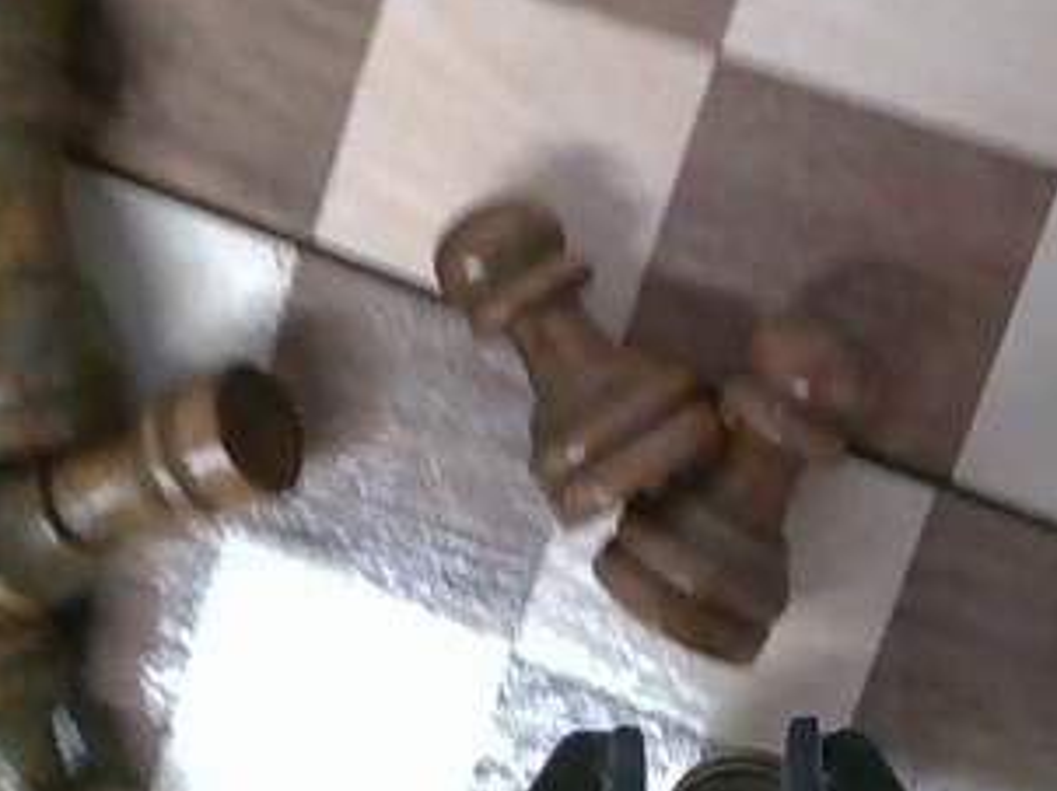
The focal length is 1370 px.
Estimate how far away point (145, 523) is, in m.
0.120
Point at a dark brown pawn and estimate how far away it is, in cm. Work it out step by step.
Location: (621, 421)
Edges: (502, 201), (646, 489)
Apparent span = √((646 − 502)² + (489 − 201)²) = 322 px
Real span ≈ 2.6 cm
Depth = focal length × real span ÷ apparent span = 1370 × 2.6 ÷ 322 = 11.1 cm
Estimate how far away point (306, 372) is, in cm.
12.7
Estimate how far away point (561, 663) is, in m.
0.124
